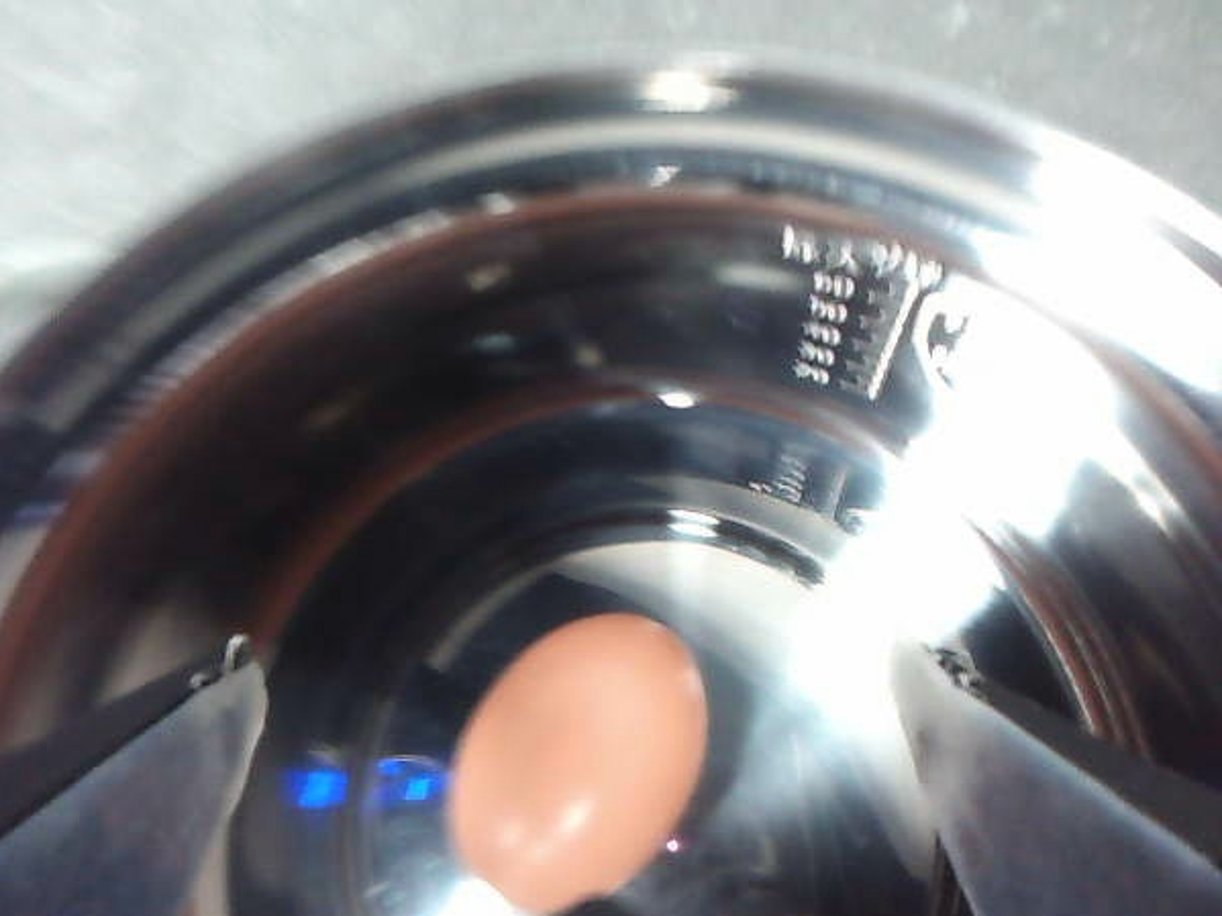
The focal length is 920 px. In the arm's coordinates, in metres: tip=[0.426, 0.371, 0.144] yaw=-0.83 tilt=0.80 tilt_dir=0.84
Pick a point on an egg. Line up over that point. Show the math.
Egg: at (580, 761)
Where the gripper would land: (599, 706)
Error right in the image ≈ -0.003 m
Error up in the image ≈ -0.009 m
Image right, in the arm's axes = (cos(yaw), sin(yaw)) = (cos(-0.83), sin(-0.83)) = (0.675, -0.738)
Image up, in the arm's axes = (-sin(yaw), cos(yaw)) = (0.738, 0.675)
Move = error right * image right + error up * image up = -0.003 * (0.675, -0.738) + (-0.009) * (0.738, 0.675) = (-0.009, -0.004) m
New position = tip + move = (0.426, 0.371) + (-0.009, -0.004) = (0.417, 0.367) m
Distance to move = sqrt((-0.009)^2 + (-0.004)^2) = 0.010 m
Lined up to begin with (within 0.02 m)? 0.010 < 0.02, so yes
